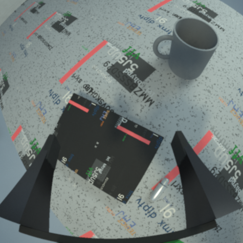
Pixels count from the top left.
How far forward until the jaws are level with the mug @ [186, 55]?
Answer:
0.143 m
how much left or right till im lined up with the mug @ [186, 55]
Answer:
Right 0.123 m
